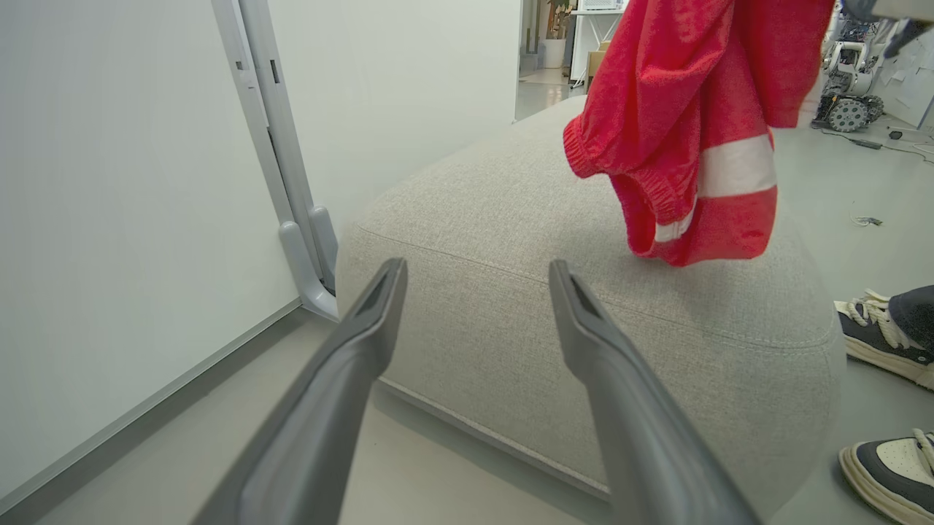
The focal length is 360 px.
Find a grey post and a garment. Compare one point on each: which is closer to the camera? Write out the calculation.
Grey post: at (292, 211), depth: about 66.7 cm
Garment: at (686, 124), depth: about 23.2 cm
Comparison: 23.2 < 66.7
Answer: garment
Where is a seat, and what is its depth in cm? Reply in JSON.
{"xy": [511, 306], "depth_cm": 34.4}
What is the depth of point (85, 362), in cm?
42.9
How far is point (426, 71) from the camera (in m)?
0.88
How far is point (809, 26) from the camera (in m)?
0.18
